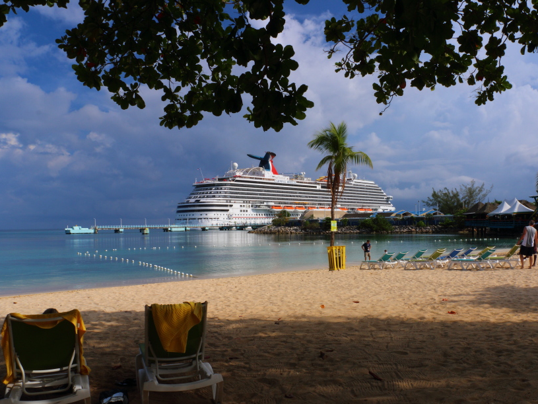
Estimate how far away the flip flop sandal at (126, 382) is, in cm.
285.9
